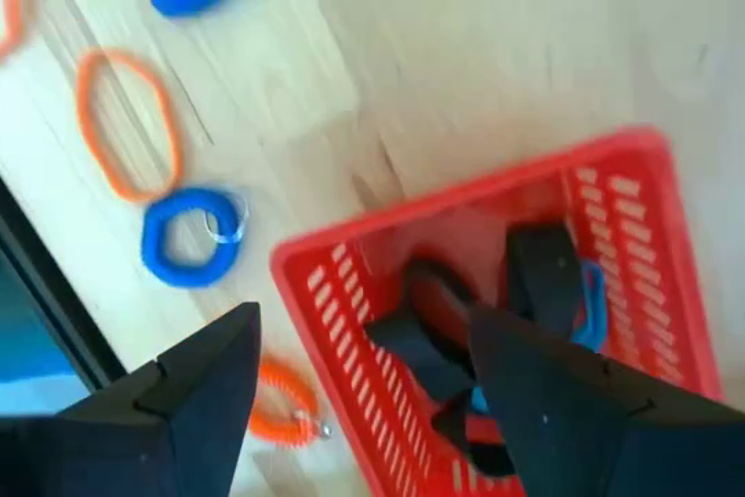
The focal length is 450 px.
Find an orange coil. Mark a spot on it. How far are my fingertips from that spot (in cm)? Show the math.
Where the fingertips would meet: pixel (372, 323), depth ≈ 10.9 cm
Orange coil: pixel (98, 55), depth ≈ 19.4 cm
Ahead = object depth - fingertip depth = 19.4 - 10.9 = 8.5 cm
Right of the fingertips ≈ -11.1 cm
Down from the fingertips ≈ -10.2 cm
Straight-line distance = √(ahead² + right² + down²) = √(8.5² + (-11.1)² + (-10.2)²) = 17.3 cm
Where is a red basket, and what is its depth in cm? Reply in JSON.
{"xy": [600, 185], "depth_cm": 14.6}
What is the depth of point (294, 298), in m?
0.147
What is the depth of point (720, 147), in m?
0.154
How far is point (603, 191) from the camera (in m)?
0.145
